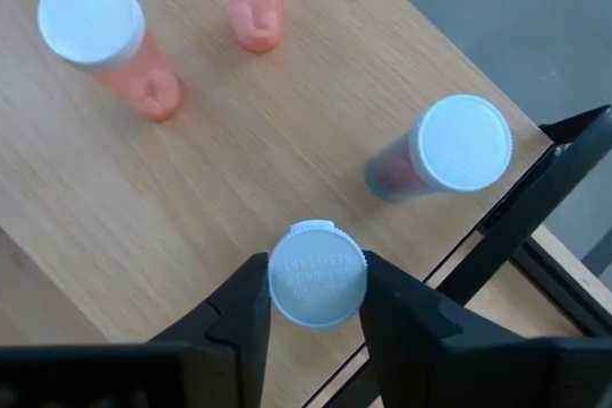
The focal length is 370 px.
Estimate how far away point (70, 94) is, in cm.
15.7
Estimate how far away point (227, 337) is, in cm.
6.0
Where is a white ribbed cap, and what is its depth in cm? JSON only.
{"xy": [91, 28], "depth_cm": 9.5}
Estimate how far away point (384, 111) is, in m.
0.162
